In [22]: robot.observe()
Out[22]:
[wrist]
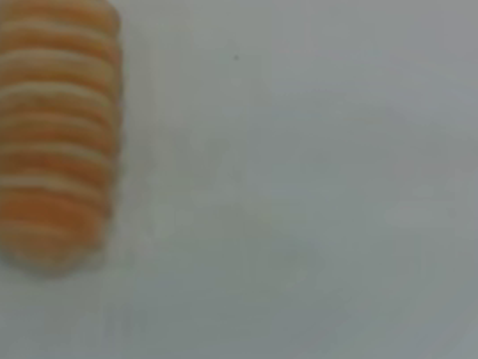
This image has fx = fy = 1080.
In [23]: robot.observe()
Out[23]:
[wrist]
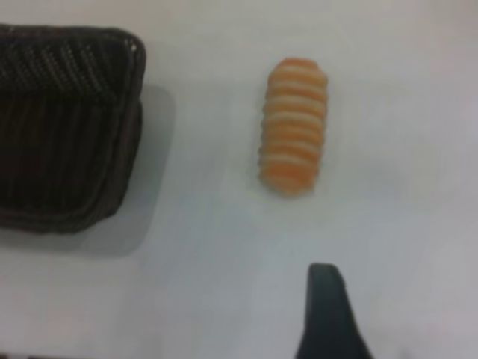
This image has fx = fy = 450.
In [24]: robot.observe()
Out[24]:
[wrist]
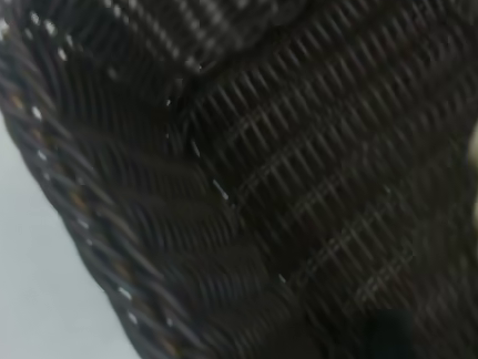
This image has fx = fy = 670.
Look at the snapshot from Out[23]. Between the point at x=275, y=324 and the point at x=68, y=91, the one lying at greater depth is the point at x=68, y=91.
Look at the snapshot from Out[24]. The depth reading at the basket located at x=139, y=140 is 9.2 in.
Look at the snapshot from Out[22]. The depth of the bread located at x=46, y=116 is 17.7 in.
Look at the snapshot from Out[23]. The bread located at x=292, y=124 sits 16.8 in from the camera.
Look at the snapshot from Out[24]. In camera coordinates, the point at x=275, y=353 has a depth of 8.4 in.
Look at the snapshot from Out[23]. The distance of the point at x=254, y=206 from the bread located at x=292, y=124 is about 3.5 in.
